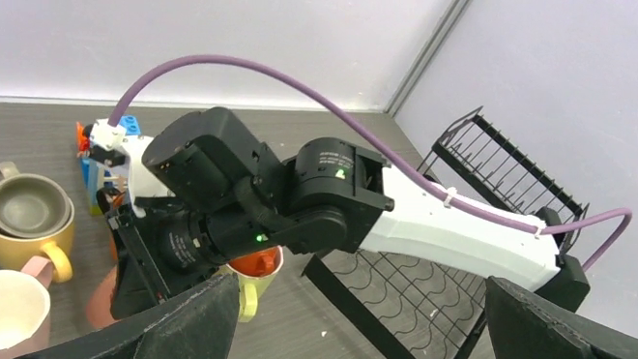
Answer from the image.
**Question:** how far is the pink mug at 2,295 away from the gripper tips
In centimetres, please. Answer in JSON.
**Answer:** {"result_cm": 41.9}

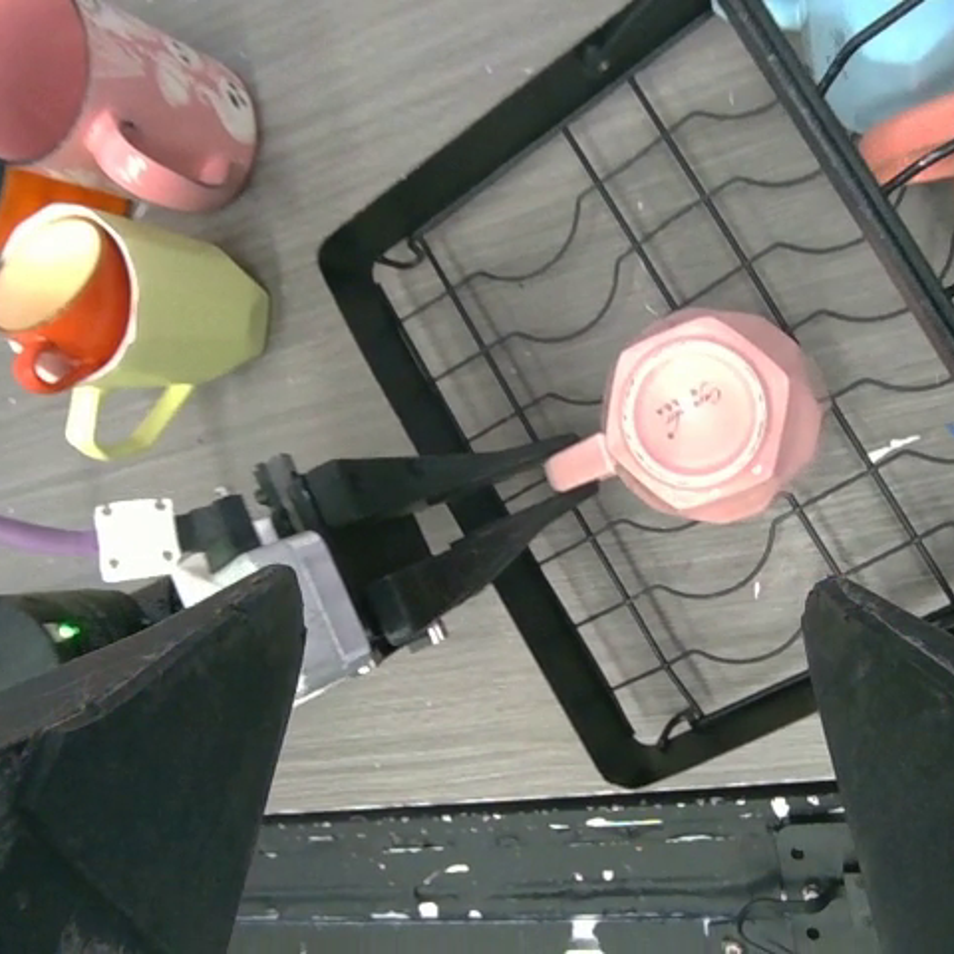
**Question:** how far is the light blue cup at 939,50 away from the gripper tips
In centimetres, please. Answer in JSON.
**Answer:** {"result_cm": 23.4}

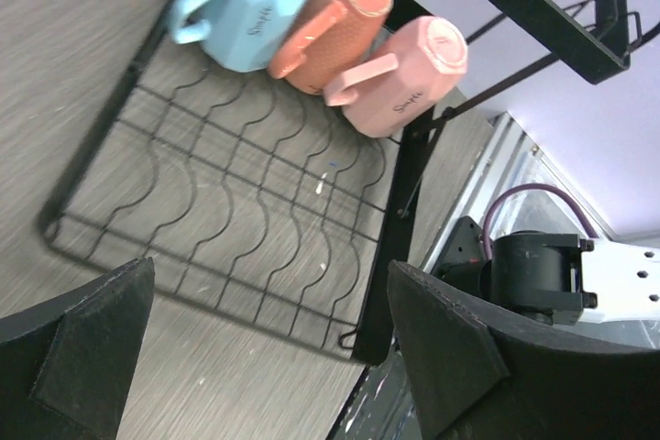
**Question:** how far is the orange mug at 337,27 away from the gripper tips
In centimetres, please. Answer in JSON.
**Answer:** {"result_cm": 27.1}

